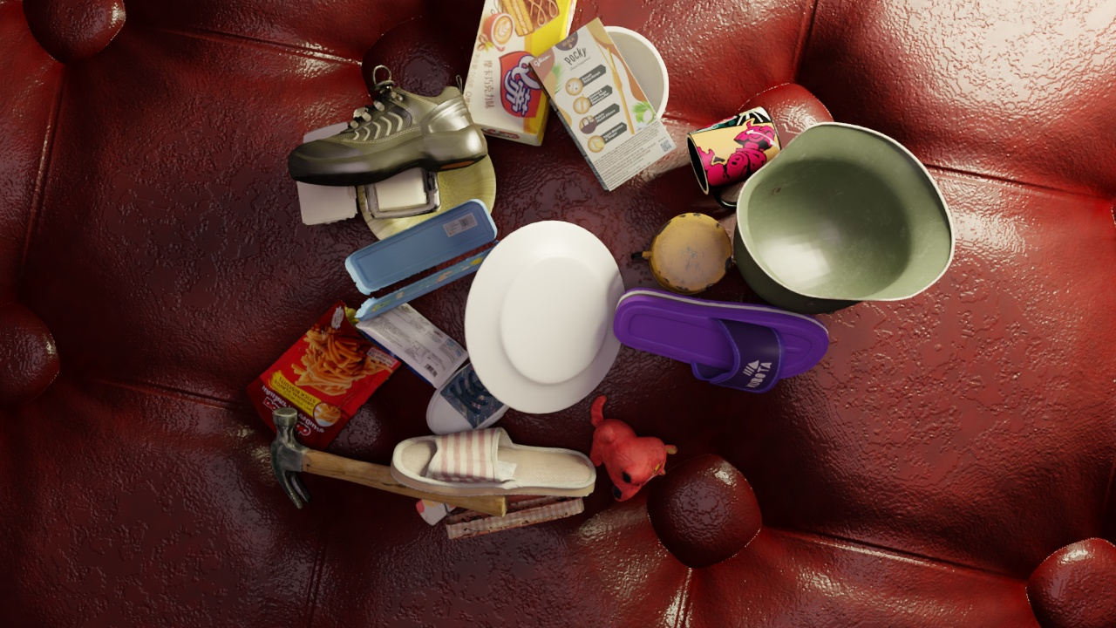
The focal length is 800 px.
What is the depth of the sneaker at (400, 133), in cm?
96.0
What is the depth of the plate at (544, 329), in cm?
99.6
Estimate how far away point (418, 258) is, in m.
0.980
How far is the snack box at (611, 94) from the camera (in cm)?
100.6
